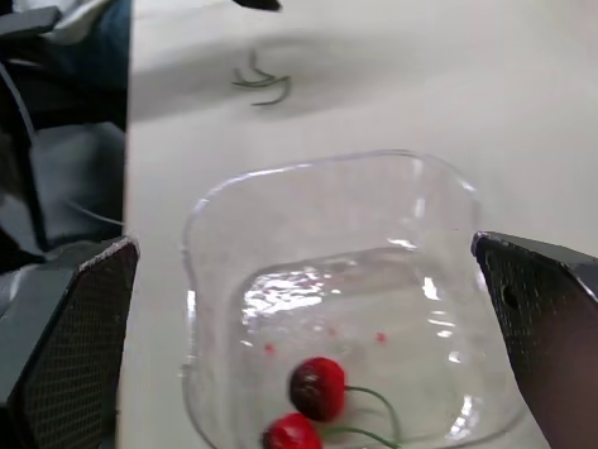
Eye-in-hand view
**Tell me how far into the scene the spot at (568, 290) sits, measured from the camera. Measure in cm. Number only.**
7.4

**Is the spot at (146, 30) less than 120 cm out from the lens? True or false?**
true

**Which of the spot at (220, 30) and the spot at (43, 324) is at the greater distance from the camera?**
spot at (220, 30)

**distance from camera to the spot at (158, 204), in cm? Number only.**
36.4

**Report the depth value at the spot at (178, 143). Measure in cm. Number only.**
39.9

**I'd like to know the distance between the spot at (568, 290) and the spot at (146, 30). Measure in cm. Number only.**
53.1

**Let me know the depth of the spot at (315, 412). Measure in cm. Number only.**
24.6

